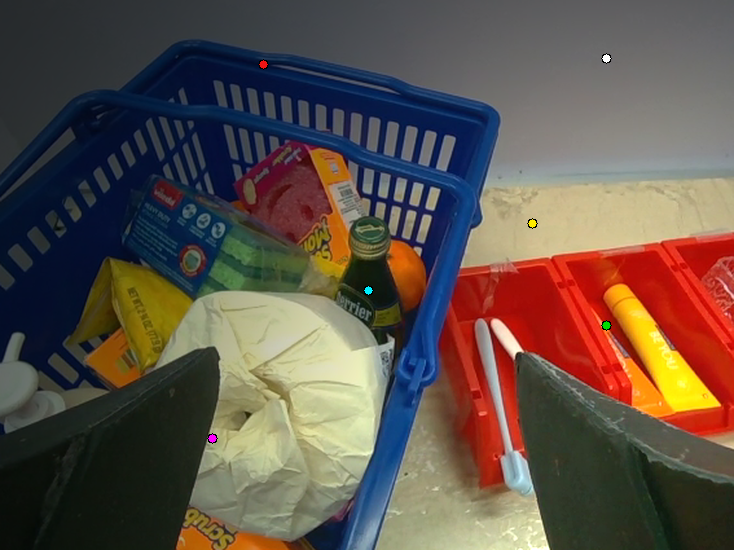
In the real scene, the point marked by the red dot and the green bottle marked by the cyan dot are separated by 9 in, point to point.
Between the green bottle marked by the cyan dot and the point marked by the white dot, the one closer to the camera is the green bottle marked by the cyan dot.
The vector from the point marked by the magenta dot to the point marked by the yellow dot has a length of 19 in.
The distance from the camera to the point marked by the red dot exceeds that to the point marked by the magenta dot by 8 in.
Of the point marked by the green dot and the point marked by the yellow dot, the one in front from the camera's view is the point marked by the green dot.
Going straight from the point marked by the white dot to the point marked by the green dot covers 12 in.
